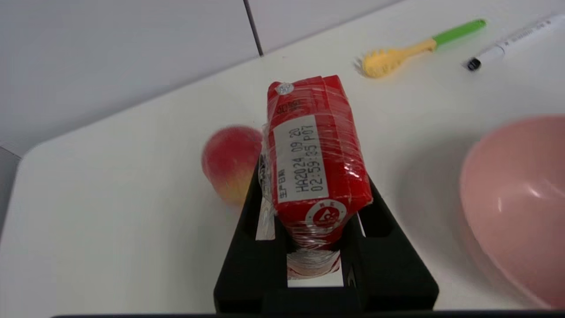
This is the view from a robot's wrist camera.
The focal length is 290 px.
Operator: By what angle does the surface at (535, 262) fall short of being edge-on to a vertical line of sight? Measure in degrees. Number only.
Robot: 88
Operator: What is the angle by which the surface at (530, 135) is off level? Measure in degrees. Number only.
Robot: 73
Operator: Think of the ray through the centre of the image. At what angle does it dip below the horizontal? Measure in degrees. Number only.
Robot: 55
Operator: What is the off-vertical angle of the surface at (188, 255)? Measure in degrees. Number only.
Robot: 90
